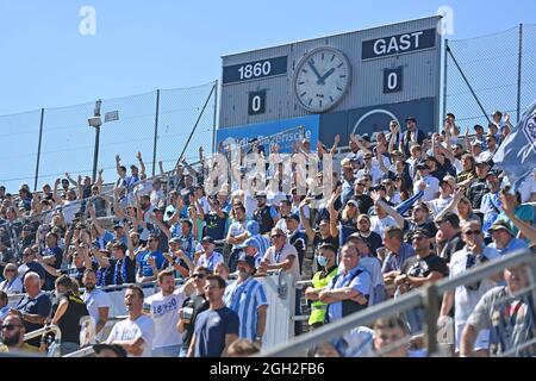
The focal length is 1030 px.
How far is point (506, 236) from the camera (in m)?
8.711
